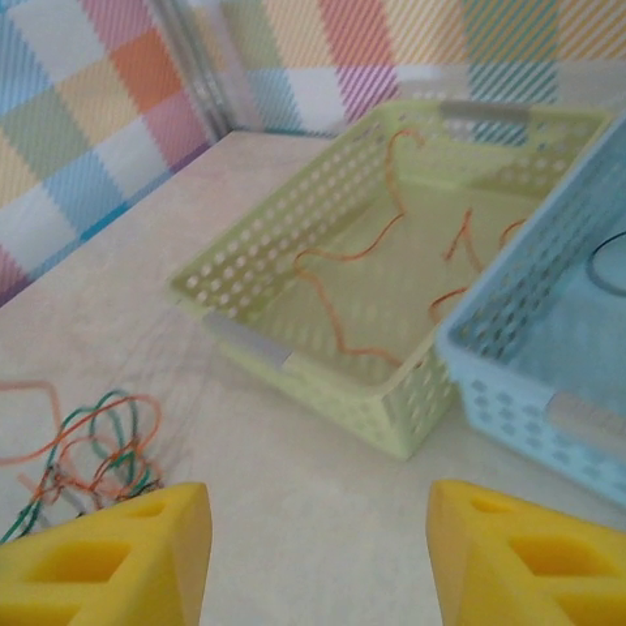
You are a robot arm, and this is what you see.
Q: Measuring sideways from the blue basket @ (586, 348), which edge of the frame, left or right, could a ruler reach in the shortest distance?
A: right
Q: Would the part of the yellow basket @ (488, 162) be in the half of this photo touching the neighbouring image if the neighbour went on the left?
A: no
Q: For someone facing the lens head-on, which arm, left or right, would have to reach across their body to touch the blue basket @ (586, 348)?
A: right
